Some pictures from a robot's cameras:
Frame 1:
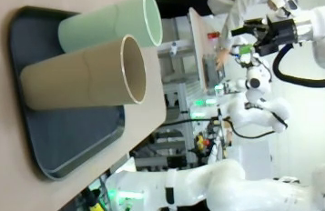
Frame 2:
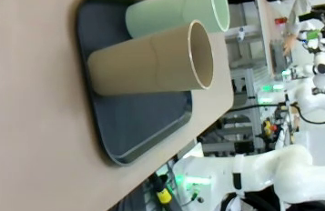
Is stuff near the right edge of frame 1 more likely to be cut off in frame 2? yes
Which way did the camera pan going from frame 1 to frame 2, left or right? left
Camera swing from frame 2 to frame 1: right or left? right
